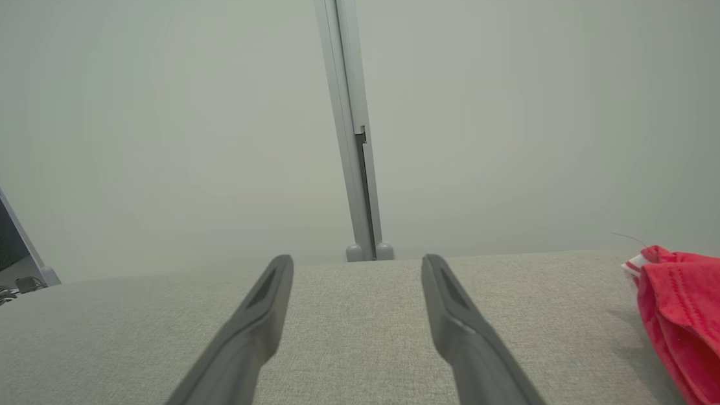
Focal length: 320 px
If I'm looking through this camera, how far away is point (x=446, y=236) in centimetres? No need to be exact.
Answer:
Depth: 67 centimetres.
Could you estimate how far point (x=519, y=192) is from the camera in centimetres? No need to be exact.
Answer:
That's 62 centimetres.
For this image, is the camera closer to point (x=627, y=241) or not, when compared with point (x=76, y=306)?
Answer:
Nope
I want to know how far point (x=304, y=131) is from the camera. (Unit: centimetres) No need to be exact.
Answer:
Point (x=304, y=131) sits about 66 centimetres away.
